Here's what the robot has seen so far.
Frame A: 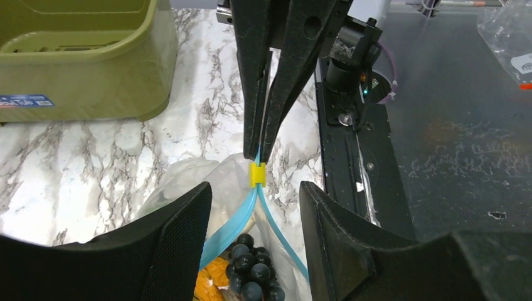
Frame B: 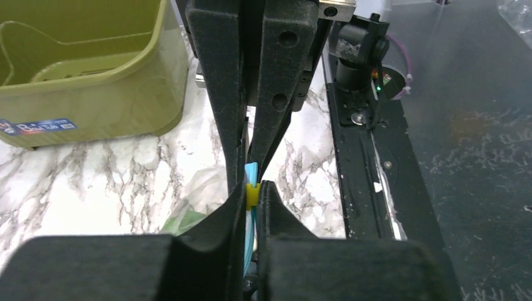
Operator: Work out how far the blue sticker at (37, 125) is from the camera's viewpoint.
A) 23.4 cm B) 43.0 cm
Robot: B
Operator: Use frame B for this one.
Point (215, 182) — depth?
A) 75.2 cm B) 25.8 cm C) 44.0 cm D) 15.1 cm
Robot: C
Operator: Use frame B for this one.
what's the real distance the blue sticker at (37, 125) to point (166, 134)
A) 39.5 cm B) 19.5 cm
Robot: B
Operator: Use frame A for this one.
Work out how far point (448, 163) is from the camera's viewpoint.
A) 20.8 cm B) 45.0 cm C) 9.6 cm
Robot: B
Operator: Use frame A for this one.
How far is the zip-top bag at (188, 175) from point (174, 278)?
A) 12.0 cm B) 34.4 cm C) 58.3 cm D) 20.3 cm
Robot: B
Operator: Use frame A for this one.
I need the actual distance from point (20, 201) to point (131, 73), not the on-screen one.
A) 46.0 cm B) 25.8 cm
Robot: B
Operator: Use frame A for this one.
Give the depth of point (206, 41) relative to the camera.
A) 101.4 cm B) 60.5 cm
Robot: B
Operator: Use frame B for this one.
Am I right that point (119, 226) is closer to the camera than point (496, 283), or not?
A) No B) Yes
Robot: A
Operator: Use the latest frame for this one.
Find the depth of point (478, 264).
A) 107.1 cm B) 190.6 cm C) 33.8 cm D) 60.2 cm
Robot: C
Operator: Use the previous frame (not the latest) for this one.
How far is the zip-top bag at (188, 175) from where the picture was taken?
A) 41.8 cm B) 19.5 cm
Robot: A
